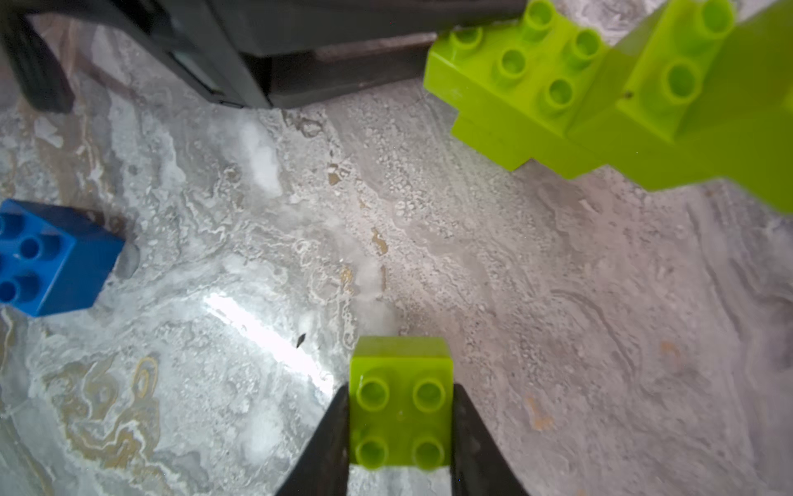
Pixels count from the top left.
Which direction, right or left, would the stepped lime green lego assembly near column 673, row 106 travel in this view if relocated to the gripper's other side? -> left
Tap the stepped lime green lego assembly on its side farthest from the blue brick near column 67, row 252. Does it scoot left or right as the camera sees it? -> left
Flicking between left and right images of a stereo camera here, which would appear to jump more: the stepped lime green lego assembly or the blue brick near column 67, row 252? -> the stepped lime green lego assembly
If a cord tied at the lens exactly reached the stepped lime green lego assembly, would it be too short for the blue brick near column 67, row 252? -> yes
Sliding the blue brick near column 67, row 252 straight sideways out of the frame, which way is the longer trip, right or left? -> right
